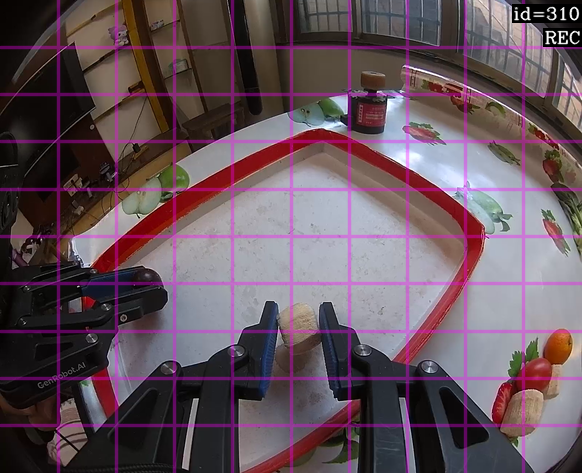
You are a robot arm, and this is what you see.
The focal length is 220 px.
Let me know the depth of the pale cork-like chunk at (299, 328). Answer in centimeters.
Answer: 10.6
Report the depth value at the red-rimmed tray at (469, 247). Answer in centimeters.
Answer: 14.3
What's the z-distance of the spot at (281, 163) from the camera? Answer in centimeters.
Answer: 22.8
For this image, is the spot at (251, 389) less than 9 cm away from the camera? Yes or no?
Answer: Yes.
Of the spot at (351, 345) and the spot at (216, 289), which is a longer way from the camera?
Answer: spot at (216, 289)
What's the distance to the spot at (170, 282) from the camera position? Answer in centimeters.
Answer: 16.1
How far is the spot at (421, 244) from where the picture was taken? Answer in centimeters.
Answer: 16.2
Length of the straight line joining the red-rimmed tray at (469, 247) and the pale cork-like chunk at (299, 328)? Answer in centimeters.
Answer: 15.0
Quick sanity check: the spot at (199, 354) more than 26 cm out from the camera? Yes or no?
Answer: No.
